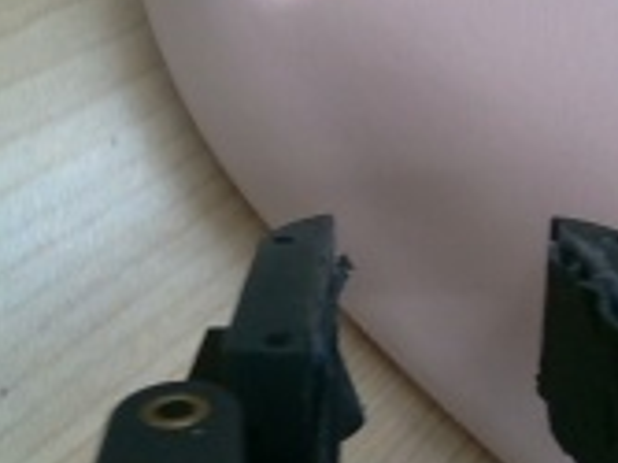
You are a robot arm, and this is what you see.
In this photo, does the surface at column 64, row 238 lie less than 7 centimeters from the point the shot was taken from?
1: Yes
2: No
2
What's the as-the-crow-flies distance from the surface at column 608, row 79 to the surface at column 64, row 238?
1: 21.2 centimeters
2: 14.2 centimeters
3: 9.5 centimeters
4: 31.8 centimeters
3
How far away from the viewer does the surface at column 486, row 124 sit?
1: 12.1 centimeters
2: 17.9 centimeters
1
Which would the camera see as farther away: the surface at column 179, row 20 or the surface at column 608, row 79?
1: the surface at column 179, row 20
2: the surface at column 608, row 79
1
